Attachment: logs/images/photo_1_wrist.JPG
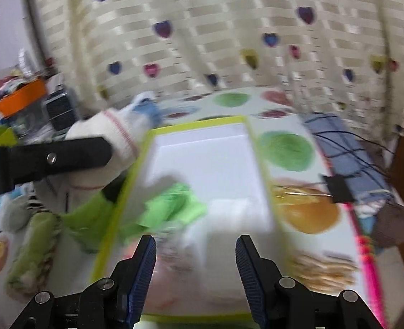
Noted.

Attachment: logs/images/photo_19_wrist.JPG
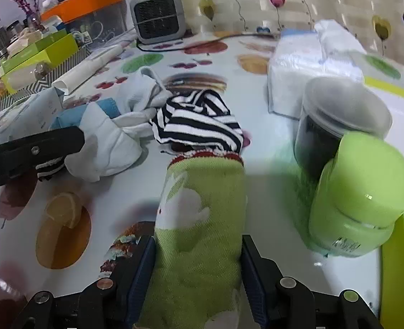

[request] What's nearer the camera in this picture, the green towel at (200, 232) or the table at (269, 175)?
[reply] the green towel
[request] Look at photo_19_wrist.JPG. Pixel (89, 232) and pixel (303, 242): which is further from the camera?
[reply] pixel (89, 232)
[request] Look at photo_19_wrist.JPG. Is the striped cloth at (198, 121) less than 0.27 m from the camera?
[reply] yep
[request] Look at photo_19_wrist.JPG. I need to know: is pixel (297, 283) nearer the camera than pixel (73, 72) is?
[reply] yep
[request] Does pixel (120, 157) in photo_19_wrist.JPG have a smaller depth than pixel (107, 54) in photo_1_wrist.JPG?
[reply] yep
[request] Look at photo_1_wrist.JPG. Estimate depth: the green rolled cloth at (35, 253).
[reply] 0.180 m
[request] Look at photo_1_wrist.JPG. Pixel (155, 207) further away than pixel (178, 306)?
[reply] yep
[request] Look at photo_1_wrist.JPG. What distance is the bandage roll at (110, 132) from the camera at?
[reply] 0.128 m
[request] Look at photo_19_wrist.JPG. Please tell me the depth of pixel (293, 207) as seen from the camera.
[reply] 0.144 m
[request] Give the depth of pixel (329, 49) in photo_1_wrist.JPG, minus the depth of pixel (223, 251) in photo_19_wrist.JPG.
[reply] 0.463 m
